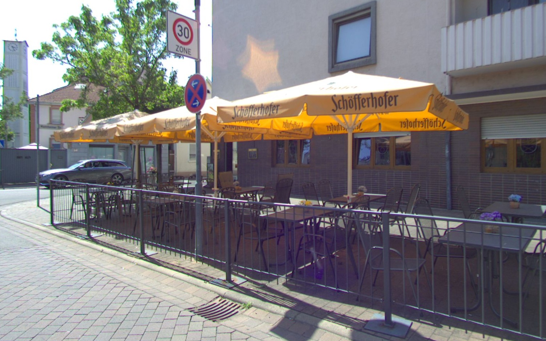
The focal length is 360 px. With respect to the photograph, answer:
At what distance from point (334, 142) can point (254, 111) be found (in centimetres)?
778

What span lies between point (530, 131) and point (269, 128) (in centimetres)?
644

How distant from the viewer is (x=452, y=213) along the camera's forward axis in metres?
9.31

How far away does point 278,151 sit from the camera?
1467 cm

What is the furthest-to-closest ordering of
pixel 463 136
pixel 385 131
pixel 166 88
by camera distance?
1. pixel 166 88
2. pixel 463 136
3. pixel 385 131

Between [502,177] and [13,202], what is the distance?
15.9 metres

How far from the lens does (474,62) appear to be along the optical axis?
8684 millimetres

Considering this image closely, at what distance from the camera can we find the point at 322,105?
4431mm

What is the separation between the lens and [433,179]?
1013 cm

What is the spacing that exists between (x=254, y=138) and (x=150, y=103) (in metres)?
6.21

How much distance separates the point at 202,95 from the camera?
534cm

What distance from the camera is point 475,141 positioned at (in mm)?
9353

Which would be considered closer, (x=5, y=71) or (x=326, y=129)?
(x=326, y=129)

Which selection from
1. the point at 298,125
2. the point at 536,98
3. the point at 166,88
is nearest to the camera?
the point at 298,125

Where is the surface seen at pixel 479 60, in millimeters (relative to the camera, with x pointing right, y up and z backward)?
(4848, 2521, -8588)

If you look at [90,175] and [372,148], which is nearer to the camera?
[372,148]

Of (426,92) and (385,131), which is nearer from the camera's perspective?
(426,92)

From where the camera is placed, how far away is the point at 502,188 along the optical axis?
897 cm

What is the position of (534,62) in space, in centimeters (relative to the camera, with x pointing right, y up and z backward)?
(590, 237, -829)

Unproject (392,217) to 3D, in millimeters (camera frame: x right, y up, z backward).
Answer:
(2828, -1081, -8767)

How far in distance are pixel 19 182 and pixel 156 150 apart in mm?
9554

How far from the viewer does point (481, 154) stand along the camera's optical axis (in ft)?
30.4

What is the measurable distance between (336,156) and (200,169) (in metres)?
19.0
